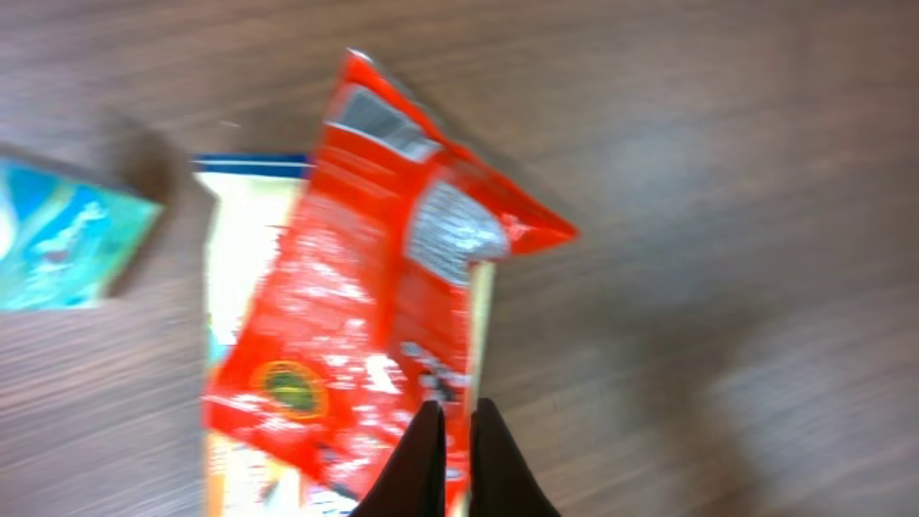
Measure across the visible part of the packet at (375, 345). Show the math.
Real size ~ 14.5 cm
Endpoints: (319, 481), (460, 145)
Size in pixels = sqrt((460 - 319)**2 + (481 - 145)**2) = 364 px
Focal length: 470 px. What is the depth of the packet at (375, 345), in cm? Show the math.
Distance from the camera = focal length * real size / size in pixels = 470 * 14.5 / 364 = 18.7 cm
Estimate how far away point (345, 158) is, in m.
0.168
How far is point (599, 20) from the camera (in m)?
0.239
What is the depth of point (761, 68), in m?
0.270
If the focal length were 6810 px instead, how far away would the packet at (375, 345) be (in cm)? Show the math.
Distance from the camera = focal length * real size / size in pixels = 6810 * 14.5 / 364 = 271.3 cm
